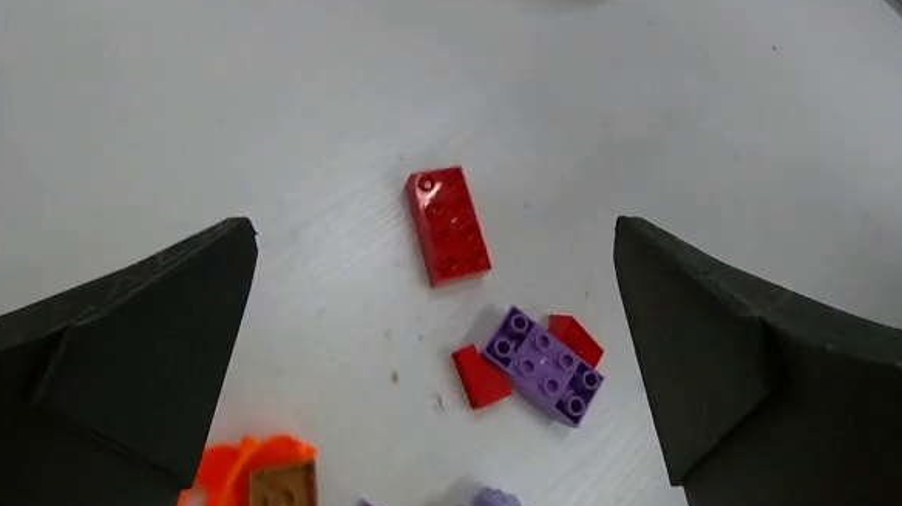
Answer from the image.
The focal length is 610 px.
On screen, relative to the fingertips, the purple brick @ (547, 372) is lower.
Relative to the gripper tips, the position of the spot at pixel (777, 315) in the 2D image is lower.
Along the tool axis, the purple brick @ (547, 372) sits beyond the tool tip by 3.3 cm.
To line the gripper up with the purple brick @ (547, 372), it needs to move 5.5 cm to the right.
